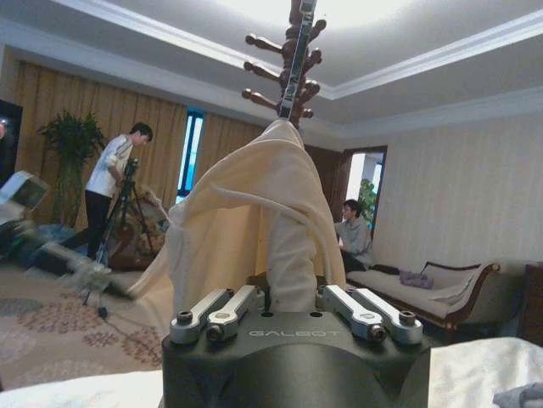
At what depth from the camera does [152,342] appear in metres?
2.201

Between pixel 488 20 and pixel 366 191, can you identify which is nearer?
pixel 488 20

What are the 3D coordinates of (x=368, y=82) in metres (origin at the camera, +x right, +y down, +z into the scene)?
(1.137, -1.388, 3.734)

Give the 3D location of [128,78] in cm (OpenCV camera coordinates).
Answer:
(-174.6, -159.1, 412.6)

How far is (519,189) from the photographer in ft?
10.449

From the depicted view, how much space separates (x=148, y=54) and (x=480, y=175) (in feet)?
12.899

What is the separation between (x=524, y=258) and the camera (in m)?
3.069

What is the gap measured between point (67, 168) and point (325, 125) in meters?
3.789

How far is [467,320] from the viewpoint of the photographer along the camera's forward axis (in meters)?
2.740

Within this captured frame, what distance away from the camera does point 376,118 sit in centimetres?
488.4

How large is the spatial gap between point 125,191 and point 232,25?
1877 millimetres

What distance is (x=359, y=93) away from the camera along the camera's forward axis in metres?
3.944

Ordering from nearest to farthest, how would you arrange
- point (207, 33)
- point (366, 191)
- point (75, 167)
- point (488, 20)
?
point (488, 20) < point (207, 33) < point (75, 167) < point (366, 191)

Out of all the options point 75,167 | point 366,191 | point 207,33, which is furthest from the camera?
point 366,191

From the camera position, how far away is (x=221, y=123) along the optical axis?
17.827ft

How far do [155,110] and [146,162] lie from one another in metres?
0.773

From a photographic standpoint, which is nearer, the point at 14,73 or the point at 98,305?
the point at 98,305

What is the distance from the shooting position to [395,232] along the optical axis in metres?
4.422

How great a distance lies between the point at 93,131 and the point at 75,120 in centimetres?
23.7

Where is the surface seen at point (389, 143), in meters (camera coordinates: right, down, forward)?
(1.735, -0.897, 4.747)

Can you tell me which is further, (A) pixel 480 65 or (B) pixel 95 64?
(B) pixel 95 64

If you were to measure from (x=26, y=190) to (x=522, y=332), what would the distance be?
3.325 m

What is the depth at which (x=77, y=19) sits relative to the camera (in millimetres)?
3216
